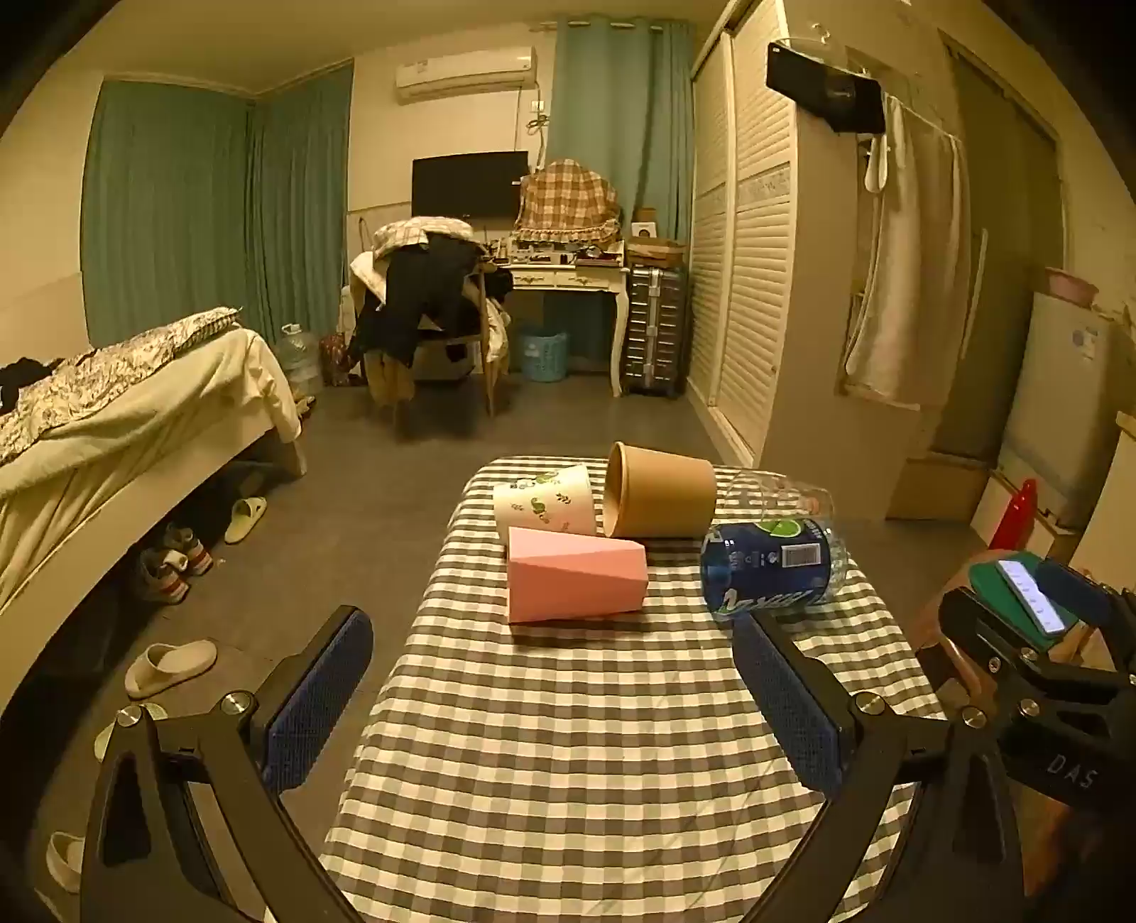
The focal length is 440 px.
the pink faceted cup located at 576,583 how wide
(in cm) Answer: roughly 6.0cm
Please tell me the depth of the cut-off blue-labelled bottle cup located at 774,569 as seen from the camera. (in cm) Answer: About 28.2cm.
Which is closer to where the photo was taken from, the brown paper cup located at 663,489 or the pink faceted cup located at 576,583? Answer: It looks like the pink faceted cup is nearer.
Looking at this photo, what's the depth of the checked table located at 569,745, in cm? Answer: About 22.2cm from the camera.
